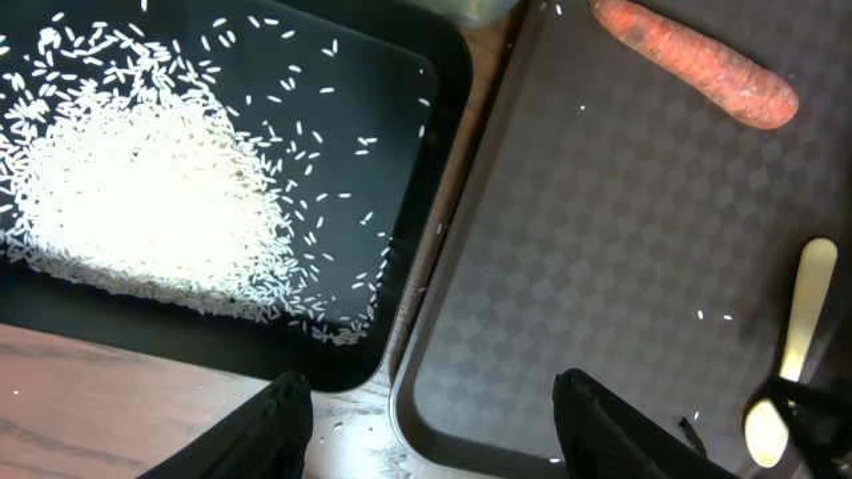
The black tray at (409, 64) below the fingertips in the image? No.
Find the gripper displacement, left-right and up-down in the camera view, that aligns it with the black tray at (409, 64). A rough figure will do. Move 0.01 m to the left and 0.06 m up to align with the black tray at (409, 64).
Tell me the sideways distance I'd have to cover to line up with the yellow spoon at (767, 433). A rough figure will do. Around 0.24 m to the right.
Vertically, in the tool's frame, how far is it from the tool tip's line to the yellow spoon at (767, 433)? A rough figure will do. Target offset 0.18 m down.
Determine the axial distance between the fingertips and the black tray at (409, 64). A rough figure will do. Estimated 0.17 m.
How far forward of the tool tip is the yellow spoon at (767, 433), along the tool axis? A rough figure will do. About 0.14 m, forward only.
